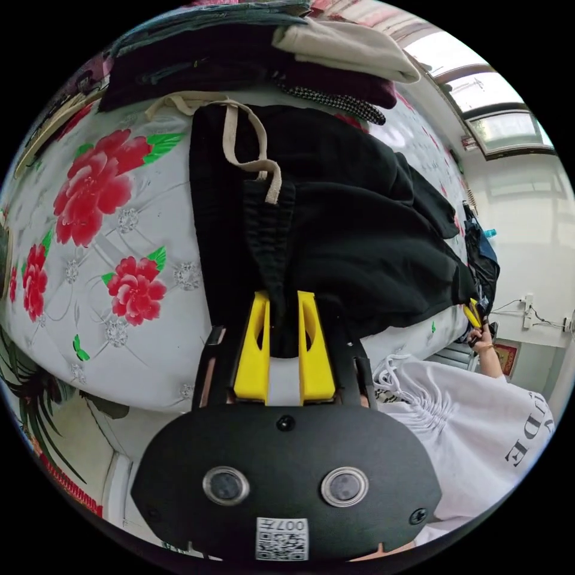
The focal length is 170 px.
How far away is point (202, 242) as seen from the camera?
6.93 inches

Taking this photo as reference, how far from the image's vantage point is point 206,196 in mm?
172

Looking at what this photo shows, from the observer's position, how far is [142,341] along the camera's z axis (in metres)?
0.146

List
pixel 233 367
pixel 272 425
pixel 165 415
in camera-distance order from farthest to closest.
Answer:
pixel 165 415, pixel 233 367, pixel 272 425

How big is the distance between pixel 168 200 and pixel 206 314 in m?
0.150

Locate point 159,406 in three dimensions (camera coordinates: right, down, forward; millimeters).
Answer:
(-176, 156, 153)

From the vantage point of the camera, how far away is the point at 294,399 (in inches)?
8.68

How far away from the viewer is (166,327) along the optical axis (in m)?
0.160

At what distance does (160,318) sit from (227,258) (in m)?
0.107

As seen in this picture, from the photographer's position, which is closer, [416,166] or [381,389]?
[381,389]

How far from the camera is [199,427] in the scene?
0.042 m

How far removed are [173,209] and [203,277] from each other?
94 millimetres

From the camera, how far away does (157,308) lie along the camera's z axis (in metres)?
0.157

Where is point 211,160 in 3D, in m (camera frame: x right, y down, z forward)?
(-0.102, -0.172, 0.167)

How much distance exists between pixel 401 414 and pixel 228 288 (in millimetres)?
320

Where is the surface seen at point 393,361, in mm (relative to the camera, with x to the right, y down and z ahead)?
(222, 148, 300)

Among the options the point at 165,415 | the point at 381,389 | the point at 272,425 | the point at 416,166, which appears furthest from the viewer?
the point at 416,166

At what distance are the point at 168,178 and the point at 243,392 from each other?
250 millimetres

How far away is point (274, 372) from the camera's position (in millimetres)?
210

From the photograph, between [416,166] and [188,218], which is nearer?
[188,218]

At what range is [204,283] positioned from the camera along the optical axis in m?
0.179

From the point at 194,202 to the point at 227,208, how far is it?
44 mm

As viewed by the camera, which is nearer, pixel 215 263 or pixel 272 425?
pixel 272 425
